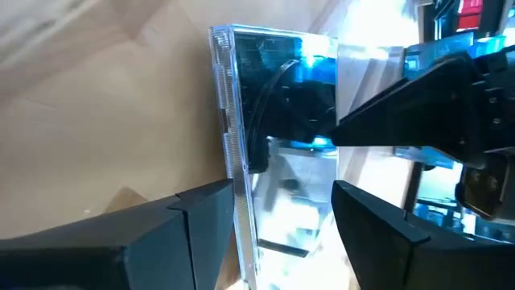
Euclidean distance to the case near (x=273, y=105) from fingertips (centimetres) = 3.9
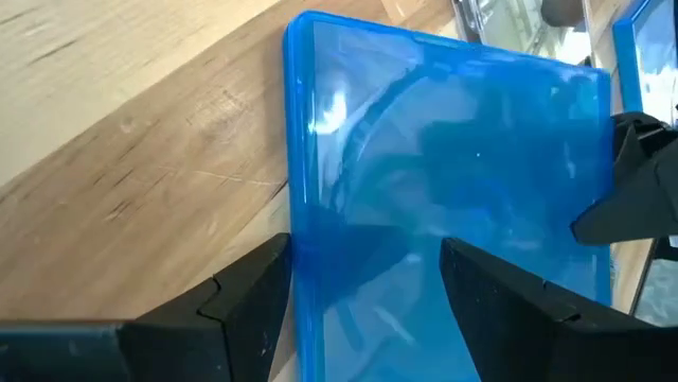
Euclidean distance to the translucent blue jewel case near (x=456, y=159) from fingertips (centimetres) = 5.6
